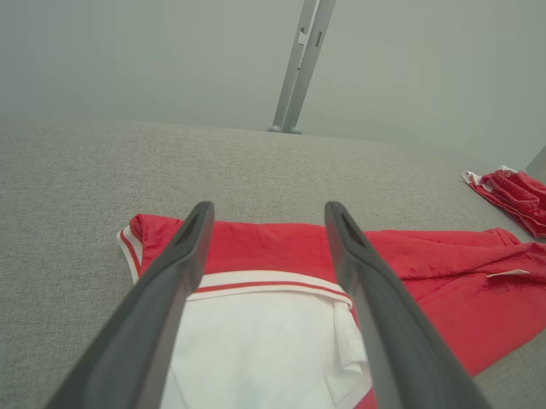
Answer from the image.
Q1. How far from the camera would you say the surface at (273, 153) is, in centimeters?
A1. The depth is 40.5 centimeters.

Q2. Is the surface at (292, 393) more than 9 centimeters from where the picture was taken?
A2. Yes.

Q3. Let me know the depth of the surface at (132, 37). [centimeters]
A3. Roughly 56.3 centimeters from the viewpoint.

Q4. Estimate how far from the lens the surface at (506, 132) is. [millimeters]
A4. Maybe 1015 millimeters.

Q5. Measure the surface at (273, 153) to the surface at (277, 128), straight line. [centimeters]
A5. Close to 44.2 centimeters.

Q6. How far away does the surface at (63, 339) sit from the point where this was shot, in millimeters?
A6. It's about 169 millimeters away.

